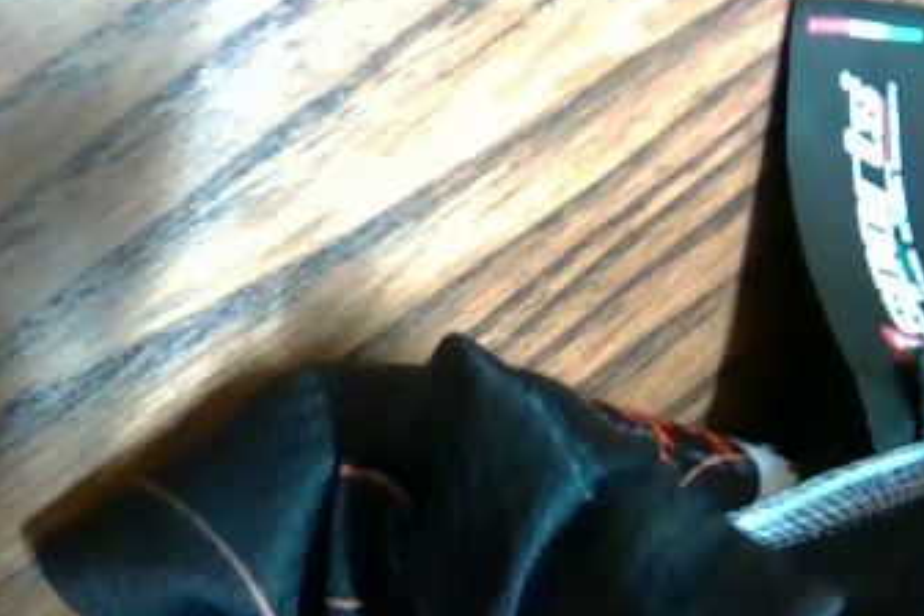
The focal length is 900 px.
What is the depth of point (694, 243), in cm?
10.2
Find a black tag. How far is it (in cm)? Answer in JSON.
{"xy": [873, 193], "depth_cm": 10.8}
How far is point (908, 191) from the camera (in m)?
0.110
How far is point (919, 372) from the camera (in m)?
0.108
